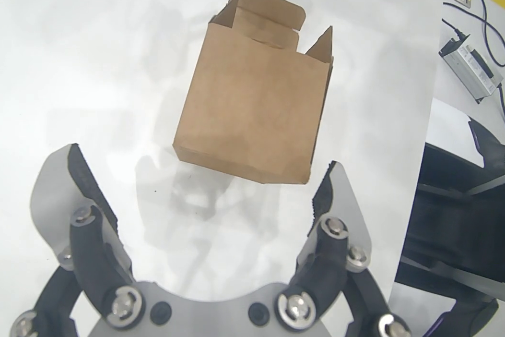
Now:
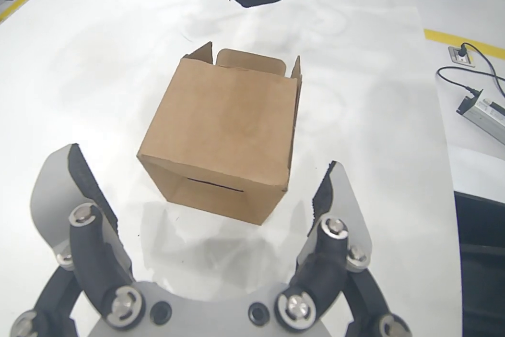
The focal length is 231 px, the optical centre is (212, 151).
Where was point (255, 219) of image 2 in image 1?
[262, 180]
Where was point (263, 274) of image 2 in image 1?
[262, 222]
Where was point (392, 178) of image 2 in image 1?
[377, 145]
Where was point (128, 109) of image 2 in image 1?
[129, 52]
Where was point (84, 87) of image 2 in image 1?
[71, 18]
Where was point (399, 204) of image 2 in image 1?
[377, 168]
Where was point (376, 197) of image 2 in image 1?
[360, 161]
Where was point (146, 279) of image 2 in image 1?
[166, 226]
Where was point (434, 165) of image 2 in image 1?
[413, 135]
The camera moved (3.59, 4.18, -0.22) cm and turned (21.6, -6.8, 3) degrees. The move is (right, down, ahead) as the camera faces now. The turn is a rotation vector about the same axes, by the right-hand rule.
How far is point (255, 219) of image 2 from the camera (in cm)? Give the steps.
In image 1: (262, 180)
Lens distortion: small
Corrected for the turn = (262, 180) rotated by (-21.6, 6.8, -3) degrees = (305, 277)
Disparity in y = 277 - 219 = 58 px
Pixels from centre = 277 - 151 = 126 px
Depth = (focal length × move down - pixels from centre × move ahead) / disparity = (231 × 4.18 - 126 × (-0.22)) / 58 = (965.58 - (-27.72)) / 58 = 993.3 / 58 = 17.1 cm
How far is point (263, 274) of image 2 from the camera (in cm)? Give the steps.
In image 1: (262, 222)
Lens distortion: small
Corrected for the turn = (262, 222) rotated by (-21.6, 6.8, -3) degrees = (314, 337)
Disparity in y = 337 - 274 = 63 px
Pixels from centre = 337 - 151 = 186 px
Depth = (focal length × move down - pixels from centre × move ahead) / disparity = (231 × 4.18 - 186 × (-0.22)) / 63 = (965.58 - (-40.92)) / 63 = 1006.5 / 63 = 16.0 cm
